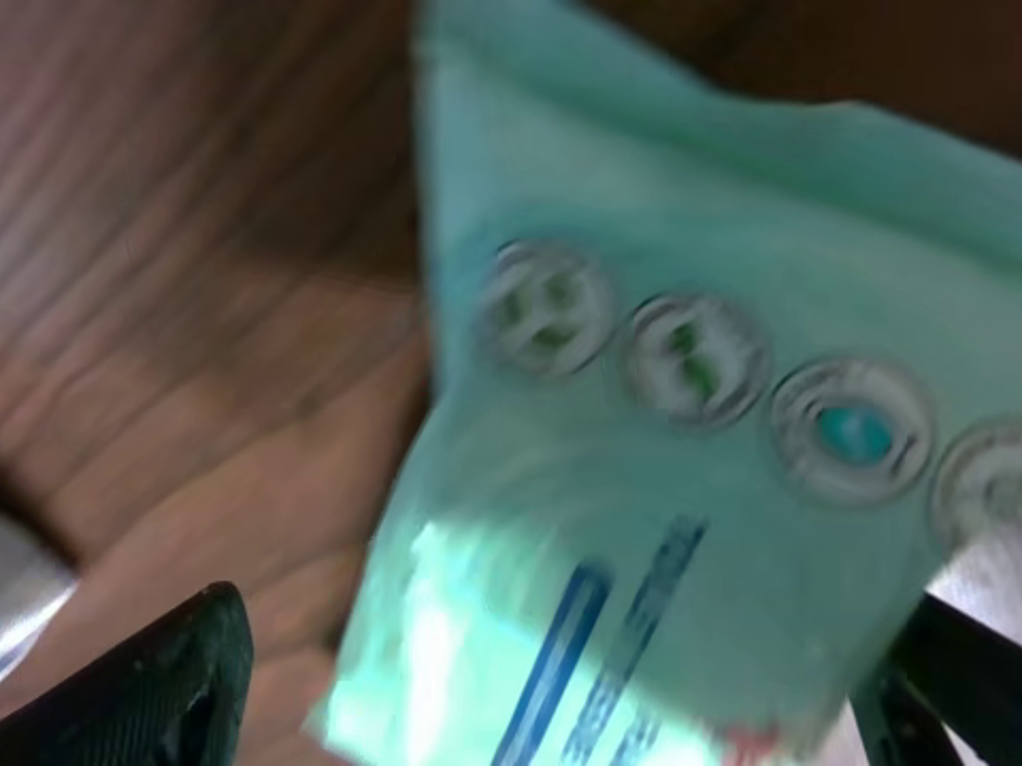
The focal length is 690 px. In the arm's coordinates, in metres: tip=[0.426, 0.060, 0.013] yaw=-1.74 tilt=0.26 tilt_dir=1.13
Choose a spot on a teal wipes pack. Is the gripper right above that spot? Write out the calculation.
Teal wipes pack: at (803, 328)
Going straight down, the gripper lands at: (558, 545)
Gap right in the image ≈ 0.030 m
Gap up in the image ≈ 0.045 m
Image right, in the arm's axes = (cos(yaw), sin(yaw)) = (cos(-1.74), sin(-1.74)) = (-0.168, -0.986)
Image up, in the arm's axes = (-sin(yaw), cos(yaw)) = (0.986, -0.168)
Move = gap right * image right + gap up * image up = 0.030 * (-0.168, -0.986) + 0.045 * (0.986, -0.168) = (0.039, -0.037) m
Target = tip + move = (0.426, 0.060) + (0.039, -0.037) = (0.465, 0.023) m
Distance to move = sqrt(0.039^2 + (-0.037)^2) = 0.054 m
Lined up (within 0.02 m)? 0.054 >= 0.02, so no
